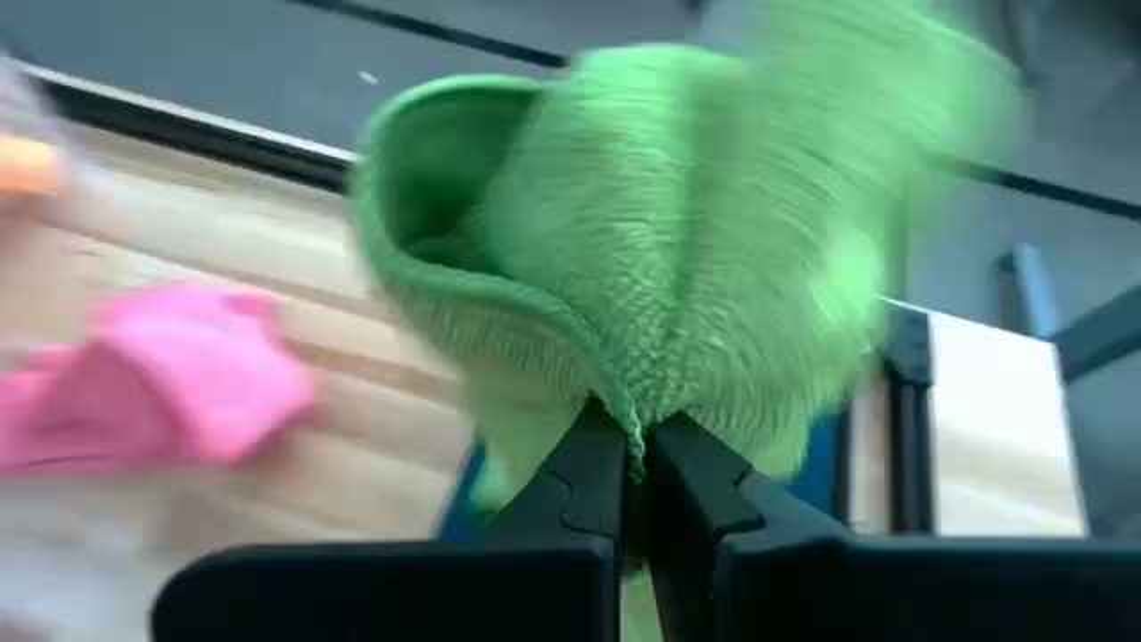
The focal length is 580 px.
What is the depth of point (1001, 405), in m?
0.42
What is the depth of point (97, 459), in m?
0.34
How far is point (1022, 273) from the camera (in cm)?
158.0
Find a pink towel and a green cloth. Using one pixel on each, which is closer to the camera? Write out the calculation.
Pink towel: pixel (180, 384), depth ≈ 30.6 cm
Green cloth: pixel (635, 220), depth ≈ 11.4 cm
Depths: 11.4 < 30.6
Answer: green cloth
